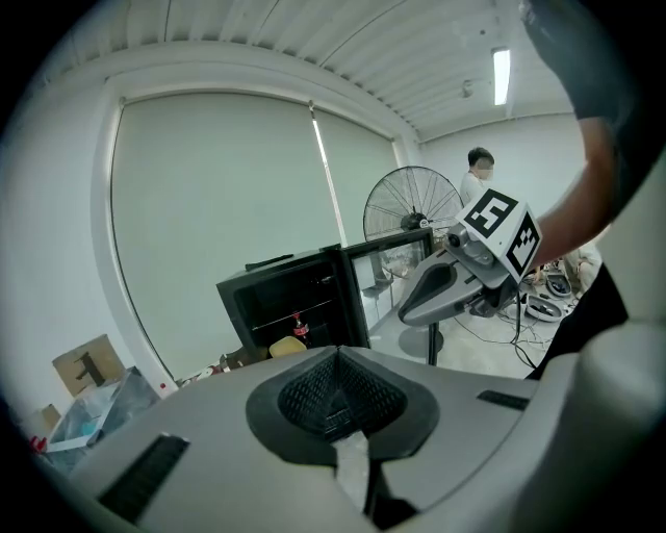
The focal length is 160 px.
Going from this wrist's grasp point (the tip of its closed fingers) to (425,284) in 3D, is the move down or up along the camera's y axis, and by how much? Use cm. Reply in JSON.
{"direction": "up", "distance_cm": 3.0}

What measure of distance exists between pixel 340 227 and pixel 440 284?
4.654 ft

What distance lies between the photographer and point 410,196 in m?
0.954

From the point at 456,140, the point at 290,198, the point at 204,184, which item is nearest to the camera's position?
the point at 204,184

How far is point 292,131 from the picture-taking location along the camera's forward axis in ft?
3.867

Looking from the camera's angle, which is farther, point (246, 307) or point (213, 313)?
point (213, 313)

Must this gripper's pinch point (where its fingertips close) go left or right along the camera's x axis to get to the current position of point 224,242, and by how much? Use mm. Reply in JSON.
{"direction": "left", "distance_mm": 759}

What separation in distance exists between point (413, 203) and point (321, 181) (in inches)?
34.78

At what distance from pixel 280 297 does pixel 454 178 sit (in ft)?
12.496

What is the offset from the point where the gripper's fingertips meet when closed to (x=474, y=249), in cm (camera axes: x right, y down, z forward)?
(14.9, -7.4, 3.4)

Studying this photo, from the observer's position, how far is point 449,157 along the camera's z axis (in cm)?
245.1

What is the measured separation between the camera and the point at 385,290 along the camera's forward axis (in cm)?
56.5

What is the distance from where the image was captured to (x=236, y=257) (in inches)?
38.62

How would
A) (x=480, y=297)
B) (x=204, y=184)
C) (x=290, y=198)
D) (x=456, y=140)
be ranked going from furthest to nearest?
1. (x=456, y=140)
2. (x=290, y=198)
3. (x=204, y=184)
4. (x=480, y=297)

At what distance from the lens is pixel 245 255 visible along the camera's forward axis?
101.6 centimetres

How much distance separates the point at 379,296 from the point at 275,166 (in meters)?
1.274

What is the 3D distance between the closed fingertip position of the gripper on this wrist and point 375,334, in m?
0.510

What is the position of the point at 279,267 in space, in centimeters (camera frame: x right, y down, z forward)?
(-16.4, -0.2, 44.4)

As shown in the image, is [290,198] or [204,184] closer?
[204,184]

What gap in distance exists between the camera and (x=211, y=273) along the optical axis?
877 mm

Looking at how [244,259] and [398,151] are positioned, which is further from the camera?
[398,151]

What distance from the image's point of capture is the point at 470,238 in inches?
5.84

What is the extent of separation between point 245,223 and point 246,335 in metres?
0.872

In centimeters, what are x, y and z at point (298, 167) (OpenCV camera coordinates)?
(-33.3, -89.7, 124.1)

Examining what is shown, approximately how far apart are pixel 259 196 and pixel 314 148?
790 millimetres

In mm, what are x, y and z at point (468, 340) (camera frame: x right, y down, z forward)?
(1158, 638, 1051)

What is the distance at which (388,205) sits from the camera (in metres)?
0.971
